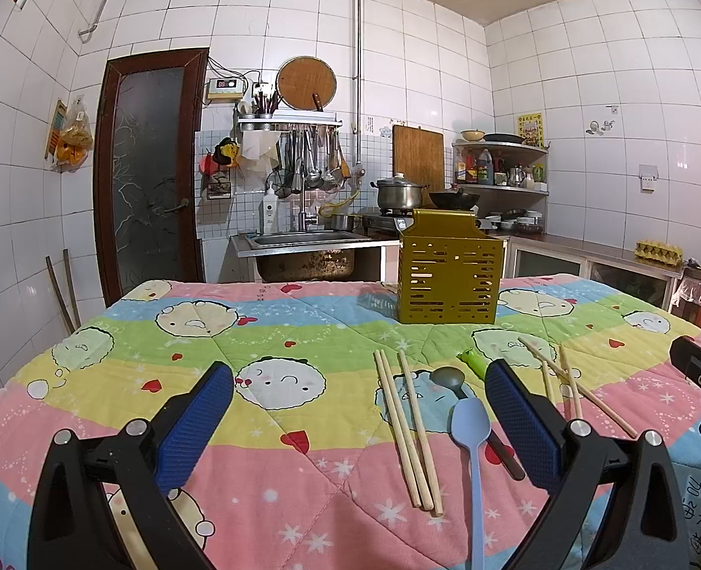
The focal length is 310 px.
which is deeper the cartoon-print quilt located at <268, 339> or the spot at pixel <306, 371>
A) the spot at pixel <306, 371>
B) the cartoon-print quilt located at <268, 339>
B)
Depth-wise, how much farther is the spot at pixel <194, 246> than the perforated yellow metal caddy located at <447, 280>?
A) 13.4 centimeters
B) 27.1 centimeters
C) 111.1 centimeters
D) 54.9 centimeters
C)
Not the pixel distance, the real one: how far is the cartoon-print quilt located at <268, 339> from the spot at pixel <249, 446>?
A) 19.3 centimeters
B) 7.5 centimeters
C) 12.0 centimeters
A)
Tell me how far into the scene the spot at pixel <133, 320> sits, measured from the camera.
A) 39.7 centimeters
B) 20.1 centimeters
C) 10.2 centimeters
A)
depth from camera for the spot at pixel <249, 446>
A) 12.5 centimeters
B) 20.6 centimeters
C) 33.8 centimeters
B)
